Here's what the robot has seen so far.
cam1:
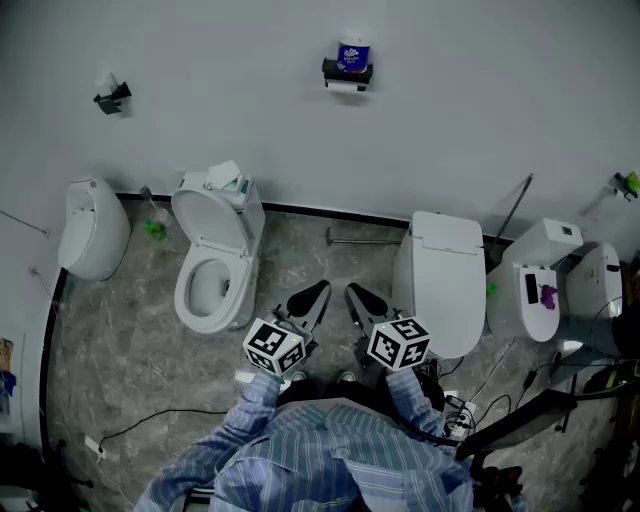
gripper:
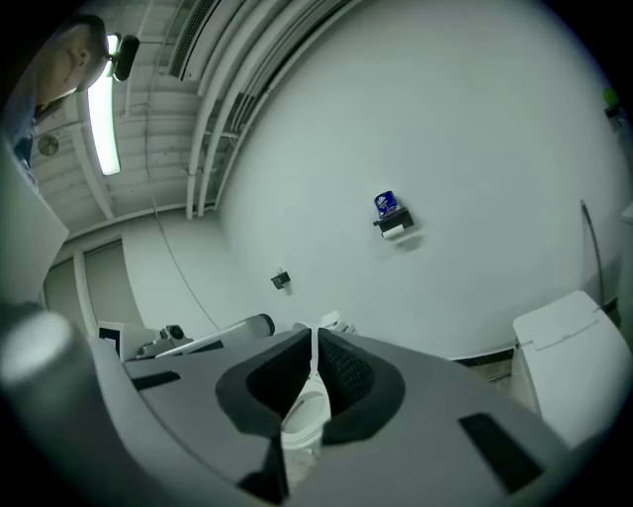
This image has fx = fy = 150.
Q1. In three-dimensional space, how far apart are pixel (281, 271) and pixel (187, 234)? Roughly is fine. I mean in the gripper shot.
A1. 179 cm

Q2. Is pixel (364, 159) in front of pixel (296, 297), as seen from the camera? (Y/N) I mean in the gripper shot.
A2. Y

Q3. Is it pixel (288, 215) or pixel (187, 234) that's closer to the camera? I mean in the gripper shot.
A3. pixel (288, 215)

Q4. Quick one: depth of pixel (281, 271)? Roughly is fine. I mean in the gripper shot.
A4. 145 cm

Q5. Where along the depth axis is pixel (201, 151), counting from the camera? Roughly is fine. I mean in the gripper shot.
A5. 133 cm

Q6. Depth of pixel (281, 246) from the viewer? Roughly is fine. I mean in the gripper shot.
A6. 136 cm

